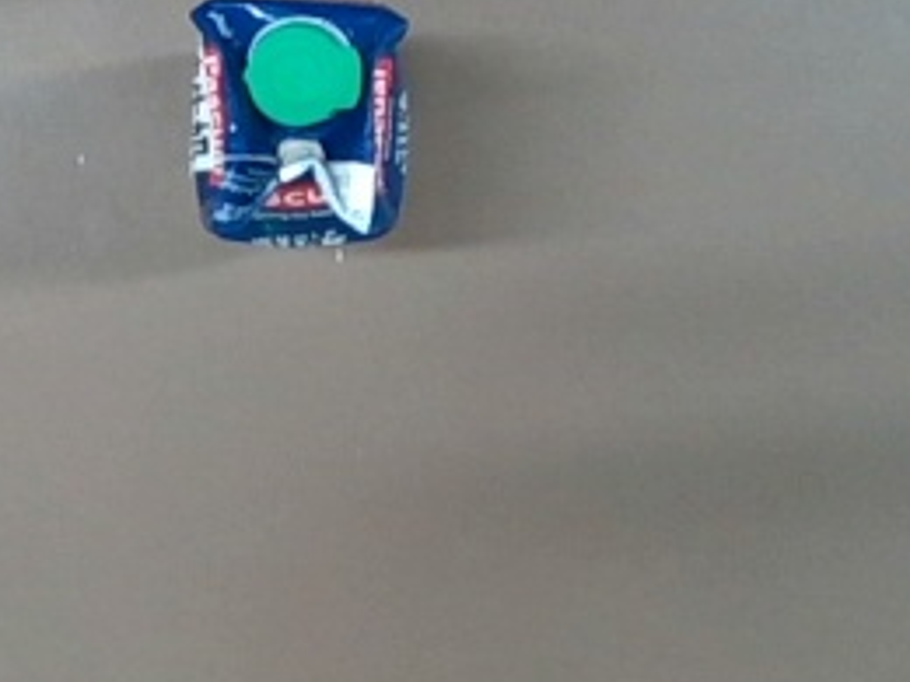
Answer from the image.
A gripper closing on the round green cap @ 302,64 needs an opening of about 4 centimetres.
